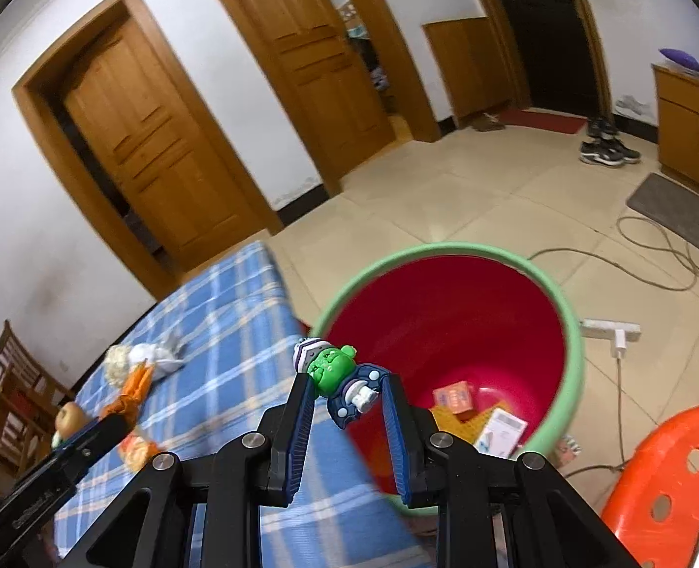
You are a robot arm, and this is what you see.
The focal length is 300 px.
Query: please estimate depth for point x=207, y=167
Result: 1715mm.
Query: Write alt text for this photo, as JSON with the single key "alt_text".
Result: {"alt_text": "A black gripper holds a small green, white and dark blue toy near a red container with a green rim, in a room with wooden doors."}
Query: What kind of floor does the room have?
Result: Beige tiles
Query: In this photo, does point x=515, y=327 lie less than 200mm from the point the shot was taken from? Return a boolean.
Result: False
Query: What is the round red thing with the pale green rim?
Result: A bin or tub
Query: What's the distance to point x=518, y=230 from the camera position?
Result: 1032mm.
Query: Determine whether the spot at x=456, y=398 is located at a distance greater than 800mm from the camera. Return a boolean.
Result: False
